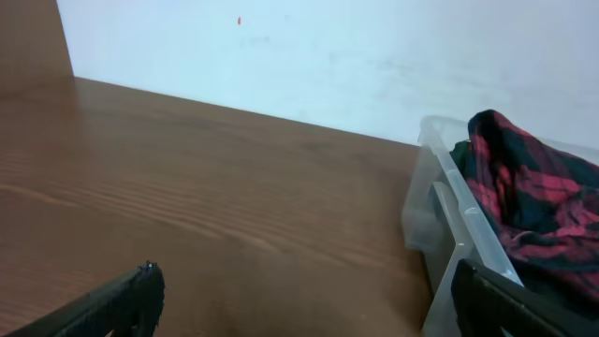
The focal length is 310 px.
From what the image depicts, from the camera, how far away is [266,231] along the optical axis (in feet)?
1.13

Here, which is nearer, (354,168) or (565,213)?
(565,213)

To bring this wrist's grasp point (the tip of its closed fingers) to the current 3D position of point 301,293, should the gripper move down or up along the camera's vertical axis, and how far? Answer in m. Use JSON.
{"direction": "down", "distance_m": 0.083}

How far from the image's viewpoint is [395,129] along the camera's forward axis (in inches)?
24.04

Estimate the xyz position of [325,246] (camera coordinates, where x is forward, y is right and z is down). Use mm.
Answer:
(340, 26, 86)

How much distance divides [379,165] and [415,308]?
0.899 ft

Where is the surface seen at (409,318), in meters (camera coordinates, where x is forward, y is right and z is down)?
(0.279, 0.100, 0.138)

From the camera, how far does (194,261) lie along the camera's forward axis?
294mm

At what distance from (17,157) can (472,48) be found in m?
0.69

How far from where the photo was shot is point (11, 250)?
0.27 meters

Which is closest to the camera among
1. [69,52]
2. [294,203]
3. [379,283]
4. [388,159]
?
[379,283]

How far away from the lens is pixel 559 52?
0.51 metres

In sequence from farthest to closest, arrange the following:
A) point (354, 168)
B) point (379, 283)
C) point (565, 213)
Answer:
point (354, 168) > point (379, 283) > point (565, 213)

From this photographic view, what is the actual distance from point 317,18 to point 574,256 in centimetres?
48.1

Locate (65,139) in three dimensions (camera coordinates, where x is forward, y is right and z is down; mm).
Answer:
(436, -342, -43)

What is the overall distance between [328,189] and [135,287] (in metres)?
0.37

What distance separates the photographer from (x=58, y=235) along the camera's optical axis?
0.962ft

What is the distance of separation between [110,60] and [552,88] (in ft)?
2.75

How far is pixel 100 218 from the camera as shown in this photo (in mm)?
320

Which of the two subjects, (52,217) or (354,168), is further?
(354,168)

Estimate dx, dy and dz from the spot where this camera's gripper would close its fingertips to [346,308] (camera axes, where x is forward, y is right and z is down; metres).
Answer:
(0.183, 0.042, 0.094)

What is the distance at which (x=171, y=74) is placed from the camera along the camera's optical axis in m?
0.61

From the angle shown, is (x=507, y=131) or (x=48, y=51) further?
(x=48, y=51)

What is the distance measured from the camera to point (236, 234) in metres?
0.33

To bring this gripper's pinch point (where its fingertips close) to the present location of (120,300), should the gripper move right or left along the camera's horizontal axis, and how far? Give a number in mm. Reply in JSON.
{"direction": "left", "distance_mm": 44}

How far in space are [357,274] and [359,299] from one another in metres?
0.03

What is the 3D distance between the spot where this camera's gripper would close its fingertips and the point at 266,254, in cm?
23.1
